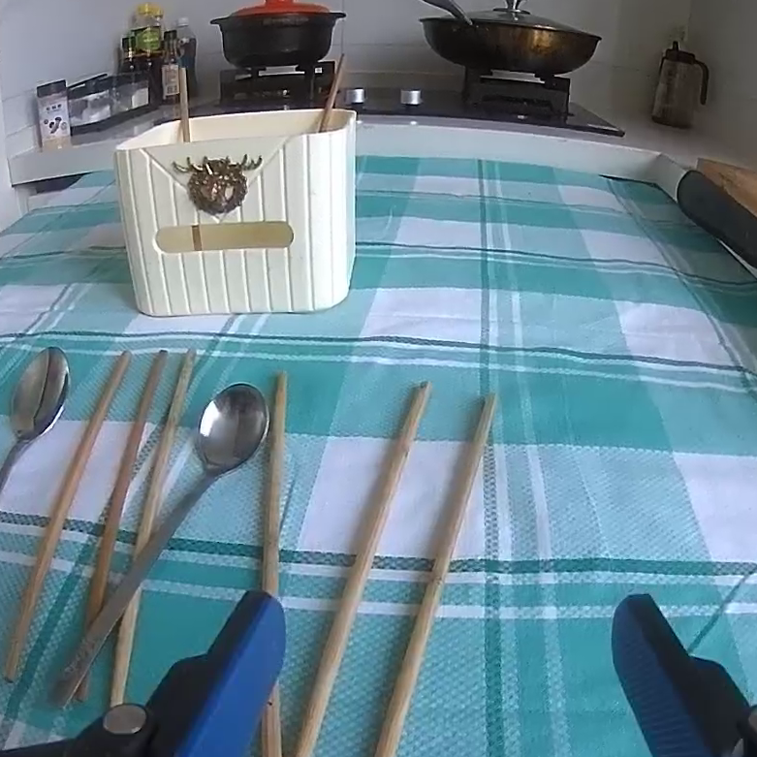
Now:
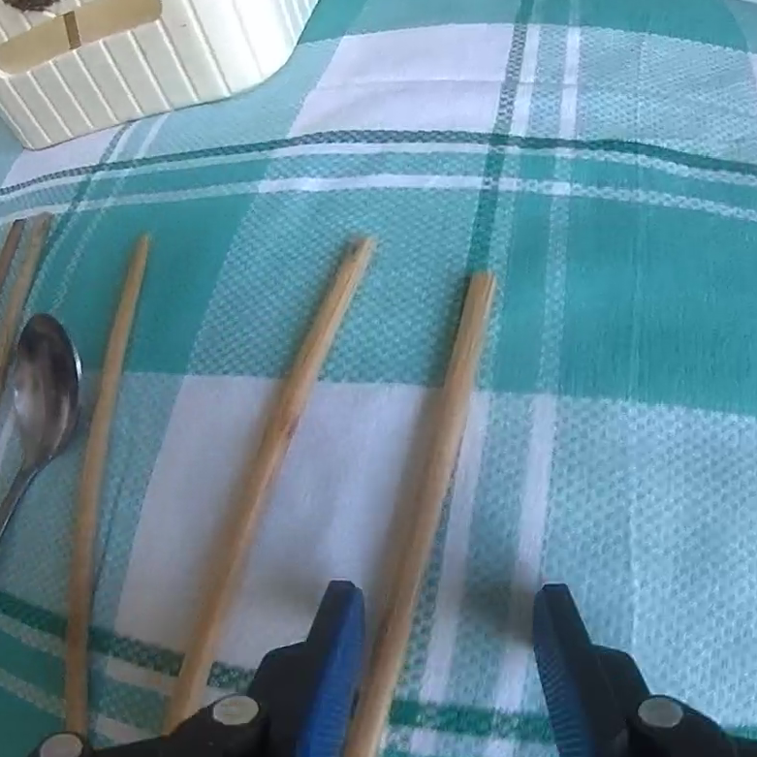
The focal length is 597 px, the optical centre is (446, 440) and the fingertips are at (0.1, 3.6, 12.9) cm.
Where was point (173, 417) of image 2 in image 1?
[325, 453]
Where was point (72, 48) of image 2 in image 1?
[218, 249]
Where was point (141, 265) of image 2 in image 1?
[284, 386]
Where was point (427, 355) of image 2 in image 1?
[467, 430]
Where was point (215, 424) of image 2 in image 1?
[355, 456]
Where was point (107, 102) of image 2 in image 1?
[227, 295]
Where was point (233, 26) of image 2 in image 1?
[327, 267]
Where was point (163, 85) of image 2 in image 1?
[272, 294]
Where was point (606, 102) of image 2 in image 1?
[537, 330]
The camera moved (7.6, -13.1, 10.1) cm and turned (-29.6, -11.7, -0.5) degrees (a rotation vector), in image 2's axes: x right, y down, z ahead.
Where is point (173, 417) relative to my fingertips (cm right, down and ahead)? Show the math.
Same point in image 1: (325, 453)
Lens distortion: large, but it has little effect on this depth
Corrected for the turn = (325, 453) rotated by (29.6, 11.7, 0.5) degrees = (445, 119)
Shift in y = 119 - 417 = -298 px
Pixels from centre = 119 - 440 = -321 px
Depth = (focal length * move down - pixels from centre * move ahead) / shift = (597 * (-13.1) - (-321) * 10.1) / (-298) = (-7820.7 - (-3242.1)) / (-298) = -4578.6 / (-298) = 15.4 cm
Right of the camera ≈ -7.6 cm
Down from the camera ≈ -0.6 cm
Offset = (right, down, depth) - fingertips = (-7.6, -0.6, 15.4) - (0.1, 3.6, 12.9) = (-7.7, -4.2, 2.5) cm
Between the fingers? no
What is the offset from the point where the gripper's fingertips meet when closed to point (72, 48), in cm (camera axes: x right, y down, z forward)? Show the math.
Same point in image 1: (218, 249)
Lens distortion: too large to triangulate
Depth by eye ≈ 17.4 cm
Right of the camera ≈ -15.8 cm
Down from the camera ≈ -16.6 cm
Offset = (right, down, depth) - fingertips = (-15.8, -16.6, 17.4) - (0.1, 3.6, 12.9) = (-15.9, -20.2, 4.5) cm
Between the fingers? no
